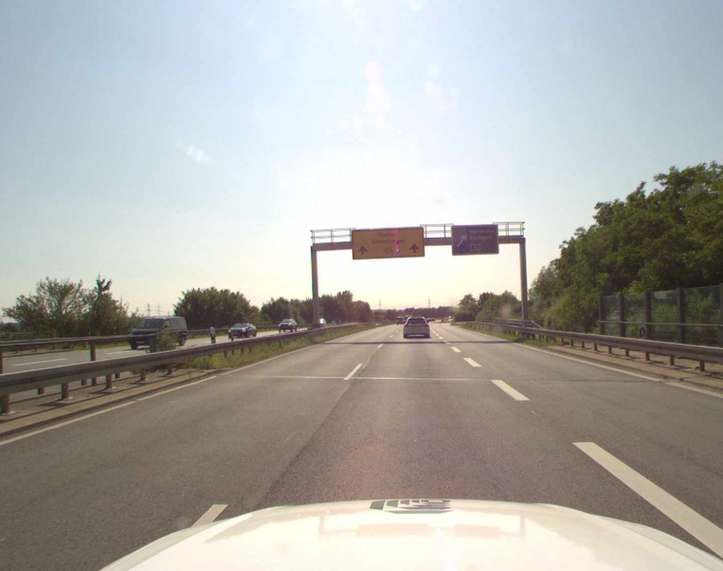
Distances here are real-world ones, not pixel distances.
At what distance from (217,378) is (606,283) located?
3079 cm

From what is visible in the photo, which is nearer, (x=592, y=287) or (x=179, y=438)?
(x=179, y=438)

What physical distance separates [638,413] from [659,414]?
0.30m

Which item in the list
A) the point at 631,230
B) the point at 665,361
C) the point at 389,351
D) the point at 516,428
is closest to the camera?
the point at 516,428

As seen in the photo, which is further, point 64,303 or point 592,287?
point 64,303

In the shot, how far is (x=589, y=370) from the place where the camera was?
12.6m

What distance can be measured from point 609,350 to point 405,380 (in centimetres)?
886

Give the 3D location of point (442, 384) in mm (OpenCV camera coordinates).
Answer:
(1830, 2194, 10745)

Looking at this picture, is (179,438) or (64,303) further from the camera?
(64,303)

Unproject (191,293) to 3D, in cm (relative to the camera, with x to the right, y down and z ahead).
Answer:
(-1906, 105, 5783)

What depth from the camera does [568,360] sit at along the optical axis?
15738mm

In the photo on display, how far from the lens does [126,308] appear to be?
4373 cm

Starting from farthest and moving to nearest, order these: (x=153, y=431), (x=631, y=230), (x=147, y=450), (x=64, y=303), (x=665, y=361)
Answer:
1. (x=64, y=303)
2. (x=631, y=230)
3. (x=665, y=361)
4. (x=153, y=431)
5. (x=147, y=450)

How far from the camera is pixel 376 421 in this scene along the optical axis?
708 cm

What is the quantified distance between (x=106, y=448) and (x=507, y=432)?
16.2 feet

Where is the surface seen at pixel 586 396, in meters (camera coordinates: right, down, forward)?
(4.16, 2.02, 8.66)

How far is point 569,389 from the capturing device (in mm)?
9364

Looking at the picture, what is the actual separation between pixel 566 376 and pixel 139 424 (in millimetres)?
9127

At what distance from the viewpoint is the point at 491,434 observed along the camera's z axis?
5.98 metres

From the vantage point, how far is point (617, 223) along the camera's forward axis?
1533 inches

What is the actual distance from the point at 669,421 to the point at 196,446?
20.5 feet

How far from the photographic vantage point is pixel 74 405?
28.9 feet

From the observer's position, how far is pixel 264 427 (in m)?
6.93
